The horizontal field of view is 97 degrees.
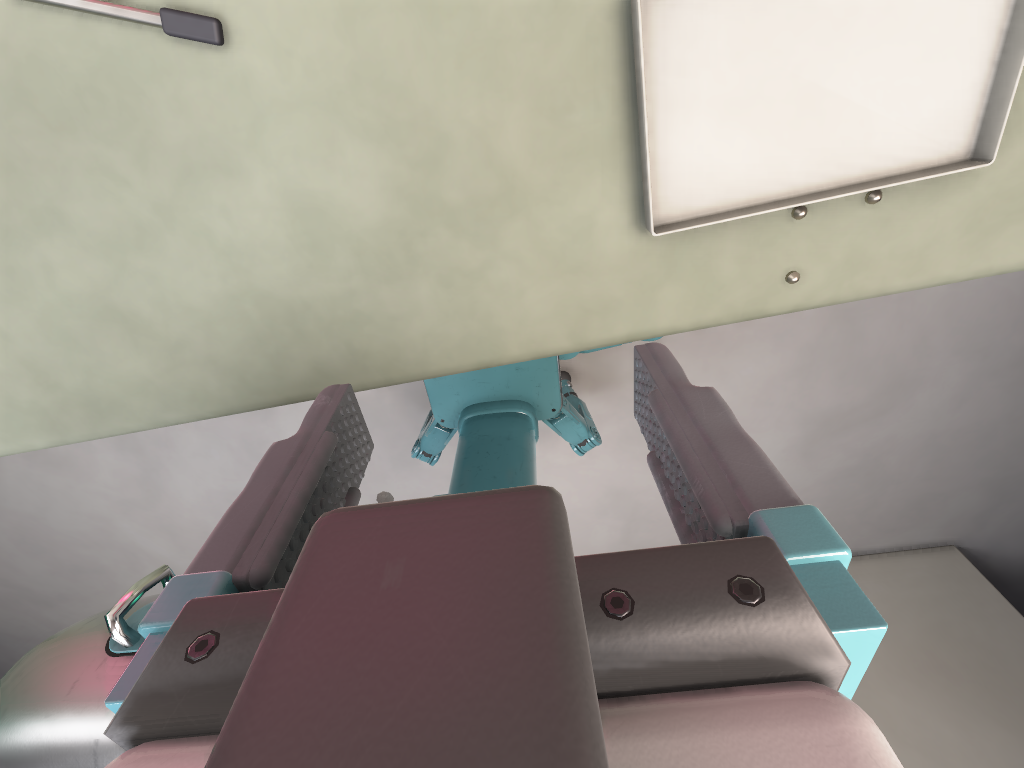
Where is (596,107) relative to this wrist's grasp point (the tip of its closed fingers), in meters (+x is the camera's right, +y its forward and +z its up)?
(0.062, 0.144, 0.189)

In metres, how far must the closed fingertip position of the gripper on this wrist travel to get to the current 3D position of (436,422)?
0.876

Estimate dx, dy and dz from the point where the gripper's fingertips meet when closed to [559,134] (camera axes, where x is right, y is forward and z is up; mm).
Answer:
(38, 152, 176)

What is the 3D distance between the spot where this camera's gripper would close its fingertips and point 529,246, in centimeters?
22.4

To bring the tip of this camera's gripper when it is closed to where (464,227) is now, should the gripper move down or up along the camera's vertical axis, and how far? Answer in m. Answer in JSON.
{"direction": "up", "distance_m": 0.124}

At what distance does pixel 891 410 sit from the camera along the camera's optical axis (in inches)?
49.57

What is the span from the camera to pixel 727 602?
0.062 m

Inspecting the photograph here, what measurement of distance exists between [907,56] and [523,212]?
0.254 meters

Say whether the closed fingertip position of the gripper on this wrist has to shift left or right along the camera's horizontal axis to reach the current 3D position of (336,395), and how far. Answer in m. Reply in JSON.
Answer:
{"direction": "left", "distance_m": 0.051}

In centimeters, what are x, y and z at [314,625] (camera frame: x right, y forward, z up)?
(-1.9, 4.3, -2.3)

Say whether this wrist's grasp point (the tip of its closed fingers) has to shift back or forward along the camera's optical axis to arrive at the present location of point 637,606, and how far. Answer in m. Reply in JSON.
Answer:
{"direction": "back", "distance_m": 0.095}

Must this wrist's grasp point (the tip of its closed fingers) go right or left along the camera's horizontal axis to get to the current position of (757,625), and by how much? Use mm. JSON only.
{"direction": "right", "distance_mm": 37}

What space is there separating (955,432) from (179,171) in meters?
1.811

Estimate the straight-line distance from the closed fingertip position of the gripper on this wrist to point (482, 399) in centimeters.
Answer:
79.6

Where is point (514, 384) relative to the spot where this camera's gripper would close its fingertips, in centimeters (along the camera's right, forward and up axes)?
(1.1, 77.2, 0.4)

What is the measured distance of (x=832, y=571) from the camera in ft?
0.243

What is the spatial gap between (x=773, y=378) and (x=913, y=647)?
912mm

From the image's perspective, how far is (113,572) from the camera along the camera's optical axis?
68.32 inches

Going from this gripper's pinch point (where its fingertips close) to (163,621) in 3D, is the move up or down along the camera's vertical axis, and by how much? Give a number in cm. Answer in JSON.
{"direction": "down", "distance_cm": 3.8}

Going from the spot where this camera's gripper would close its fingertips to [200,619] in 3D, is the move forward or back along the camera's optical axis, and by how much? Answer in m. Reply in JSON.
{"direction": "back", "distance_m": 0.087}
